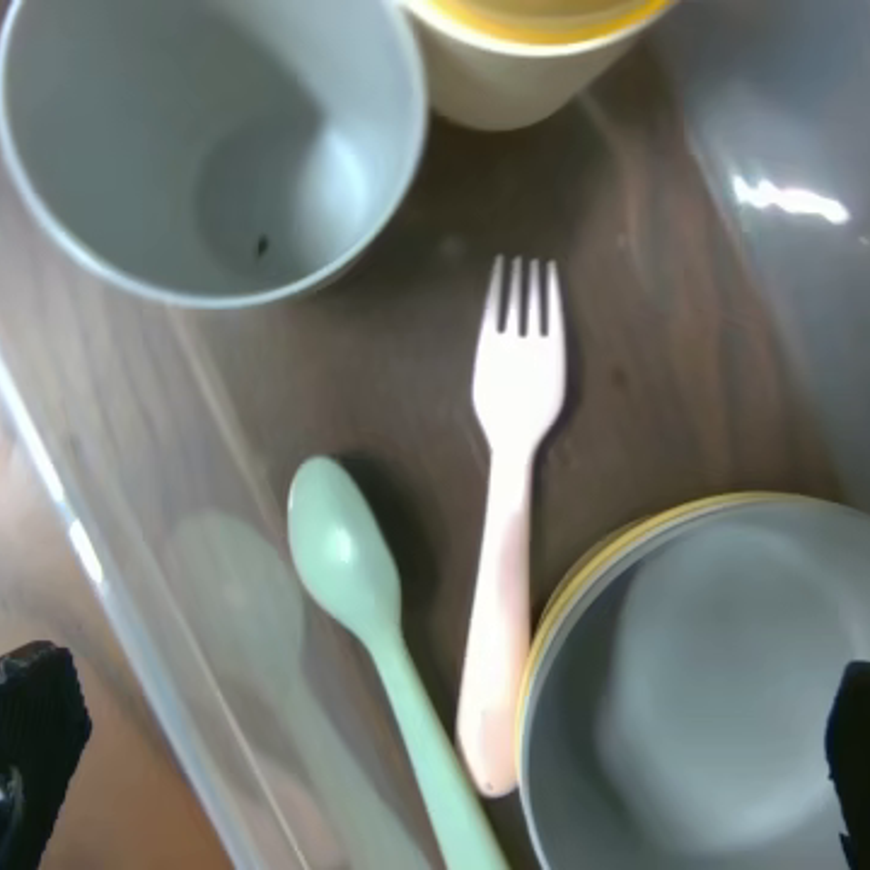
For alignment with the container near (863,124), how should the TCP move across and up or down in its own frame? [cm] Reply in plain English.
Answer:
12.8 centimetres right and 5.8 centimetres up in the end effector's frame.
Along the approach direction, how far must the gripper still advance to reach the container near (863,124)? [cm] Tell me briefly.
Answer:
18.6 centimetres.
